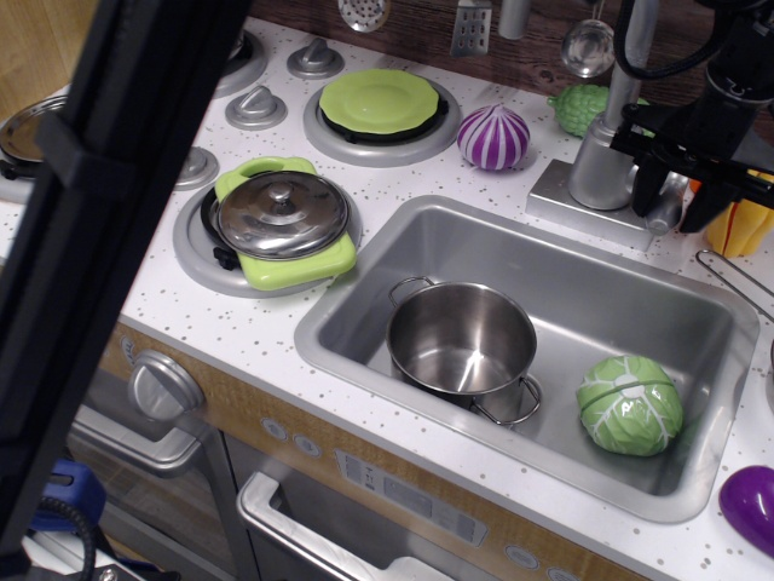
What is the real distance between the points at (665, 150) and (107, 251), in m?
0.363
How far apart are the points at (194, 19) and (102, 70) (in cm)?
2.2
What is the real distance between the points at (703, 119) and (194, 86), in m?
0.335
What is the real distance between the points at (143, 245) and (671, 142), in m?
0.358
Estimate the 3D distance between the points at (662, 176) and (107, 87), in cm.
36.7
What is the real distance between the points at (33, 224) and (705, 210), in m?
0.391
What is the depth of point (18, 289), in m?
0.162
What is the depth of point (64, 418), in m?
0.178
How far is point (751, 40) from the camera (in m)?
0.364
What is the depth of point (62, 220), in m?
0.152
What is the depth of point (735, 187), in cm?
42.2
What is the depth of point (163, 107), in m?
0.149
